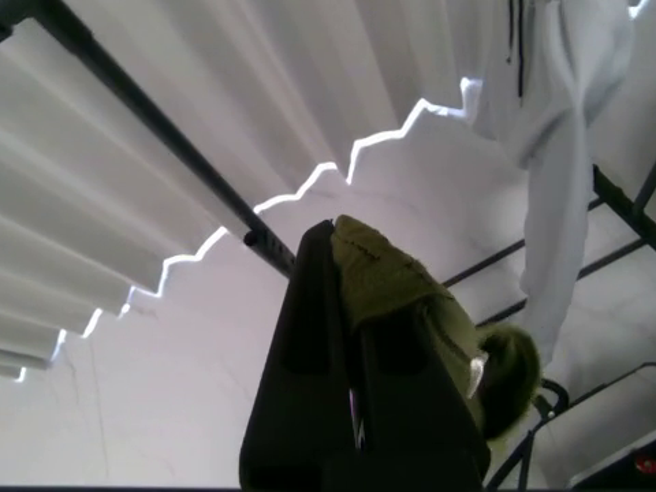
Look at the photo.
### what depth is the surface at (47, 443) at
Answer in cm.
146.2cm

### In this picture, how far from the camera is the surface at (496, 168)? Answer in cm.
134.7cm

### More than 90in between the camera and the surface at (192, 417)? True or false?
false

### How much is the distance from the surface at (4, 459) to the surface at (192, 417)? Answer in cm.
80.1cm

